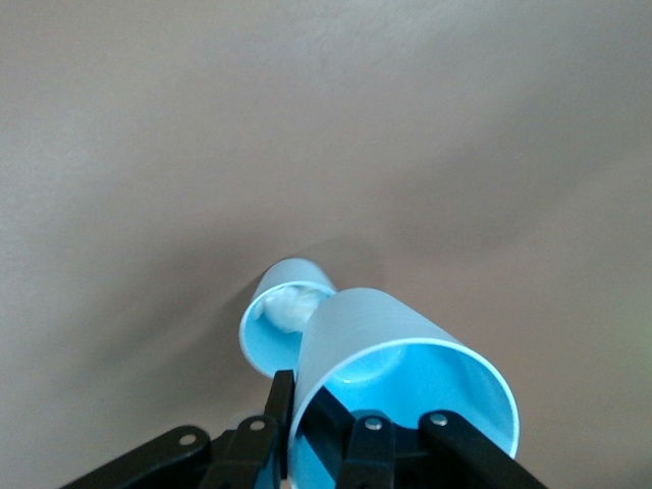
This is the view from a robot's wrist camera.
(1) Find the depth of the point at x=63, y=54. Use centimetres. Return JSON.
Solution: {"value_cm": 27}
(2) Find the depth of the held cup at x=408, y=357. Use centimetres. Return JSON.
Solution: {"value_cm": 21}
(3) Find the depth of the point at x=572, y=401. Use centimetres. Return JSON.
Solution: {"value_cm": 41}
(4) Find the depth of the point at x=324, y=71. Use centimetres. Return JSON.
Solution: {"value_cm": 30}
